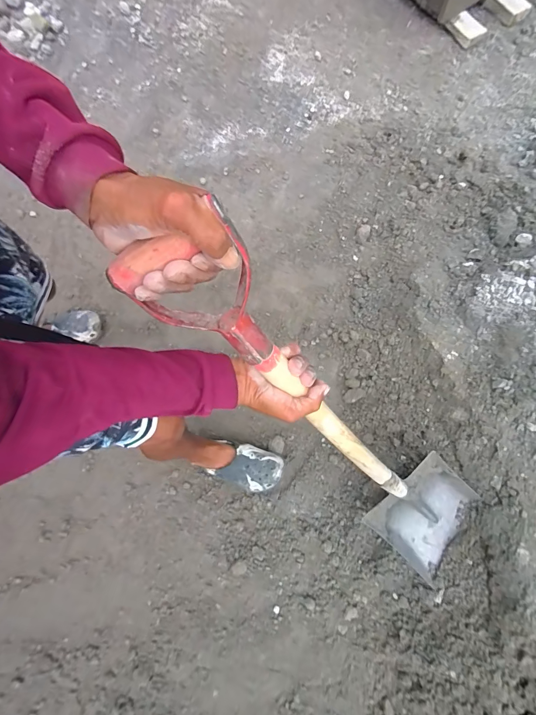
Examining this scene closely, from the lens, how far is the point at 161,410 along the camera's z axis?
38.3cm

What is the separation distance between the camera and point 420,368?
0.941 m

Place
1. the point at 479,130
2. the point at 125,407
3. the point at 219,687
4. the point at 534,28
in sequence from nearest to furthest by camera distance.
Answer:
the point at 125,407, the point at 219,687, the point at 479,130, the point at 534,28

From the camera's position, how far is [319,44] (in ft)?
4.423

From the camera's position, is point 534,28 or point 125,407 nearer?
point 125,407

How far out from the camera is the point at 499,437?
31.68 inches

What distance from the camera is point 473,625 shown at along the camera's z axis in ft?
2.631

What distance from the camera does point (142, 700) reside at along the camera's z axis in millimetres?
875

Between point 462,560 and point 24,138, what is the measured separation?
1081 mm

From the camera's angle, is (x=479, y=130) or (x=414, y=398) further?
(x=479, y=130)

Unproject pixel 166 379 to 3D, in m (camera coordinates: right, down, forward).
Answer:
(-0.109, 0.023, 0.369)

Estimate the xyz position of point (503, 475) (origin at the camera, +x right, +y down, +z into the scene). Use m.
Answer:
(0.545, 0.274, 0.797)

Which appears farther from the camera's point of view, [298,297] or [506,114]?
[506,114]

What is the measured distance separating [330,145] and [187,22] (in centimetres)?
85.8

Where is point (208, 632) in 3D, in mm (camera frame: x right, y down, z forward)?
(-158, 726, 909)

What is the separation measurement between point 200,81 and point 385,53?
0.731 m

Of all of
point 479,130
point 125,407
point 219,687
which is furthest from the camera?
point 479,130

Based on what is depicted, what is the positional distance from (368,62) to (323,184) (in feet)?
2.070

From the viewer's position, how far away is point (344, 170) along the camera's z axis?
3.959 ft

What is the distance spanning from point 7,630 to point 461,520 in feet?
4.055

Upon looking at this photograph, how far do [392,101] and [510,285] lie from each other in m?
0.849

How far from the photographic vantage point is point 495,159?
47.27 inches

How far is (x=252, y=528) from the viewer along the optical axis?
957 millimetres
